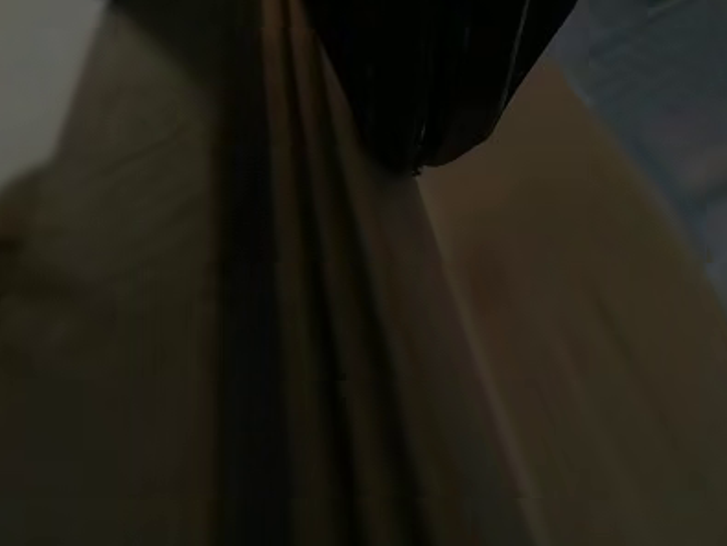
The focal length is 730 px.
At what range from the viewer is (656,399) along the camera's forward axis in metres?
0.106

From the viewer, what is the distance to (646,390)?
0.107 metres

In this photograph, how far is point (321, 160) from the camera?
0.092 m

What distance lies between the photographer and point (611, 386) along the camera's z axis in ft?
0.343

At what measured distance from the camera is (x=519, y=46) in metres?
0.074

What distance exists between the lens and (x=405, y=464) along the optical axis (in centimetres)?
7.6

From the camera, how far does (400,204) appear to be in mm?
91

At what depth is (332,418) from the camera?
0.255 ft

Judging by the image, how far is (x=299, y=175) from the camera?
0.092 meters
